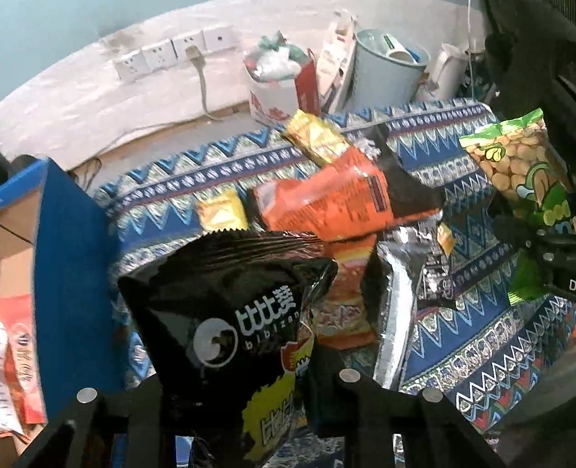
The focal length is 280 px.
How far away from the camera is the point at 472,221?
0.303 meters

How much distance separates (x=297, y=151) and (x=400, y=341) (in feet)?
0.755

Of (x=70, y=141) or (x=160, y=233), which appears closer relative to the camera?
(x=160, y=233)

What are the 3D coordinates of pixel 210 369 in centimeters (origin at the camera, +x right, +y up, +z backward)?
(-1.9, -3.4, -6.3)

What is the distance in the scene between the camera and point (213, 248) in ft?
0.250

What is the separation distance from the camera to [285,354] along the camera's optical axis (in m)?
0.082

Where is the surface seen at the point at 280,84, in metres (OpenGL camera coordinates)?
(-0.009, 0.360, -0.607)

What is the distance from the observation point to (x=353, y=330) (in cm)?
21.9

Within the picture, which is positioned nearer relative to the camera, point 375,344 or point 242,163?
point 375,344

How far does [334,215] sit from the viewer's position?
8.59 inches

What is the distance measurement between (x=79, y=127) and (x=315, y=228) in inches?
33.75

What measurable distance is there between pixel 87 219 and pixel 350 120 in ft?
1.058

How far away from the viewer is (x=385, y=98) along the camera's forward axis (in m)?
0.773

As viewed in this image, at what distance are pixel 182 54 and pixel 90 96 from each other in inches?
11.66

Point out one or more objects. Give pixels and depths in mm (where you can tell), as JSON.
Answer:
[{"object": "table", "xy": [464, 352], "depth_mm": 221}, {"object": "silver bag", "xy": [396, 307], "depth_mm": 200}, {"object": "black bag", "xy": [231, 335], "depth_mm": 67}, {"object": "blue box", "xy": [72, 262], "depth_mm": 179}, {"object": "red pack", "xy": [24, 352]}, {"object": "orange bag", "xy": [327, 202], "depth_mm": 215}]

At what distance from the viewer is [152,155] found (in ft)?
2.654

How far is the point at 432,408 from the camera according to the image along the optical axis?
0.202 ft

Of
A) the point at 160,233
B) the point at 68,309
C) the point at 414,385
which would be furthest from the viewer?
the point at 160,233
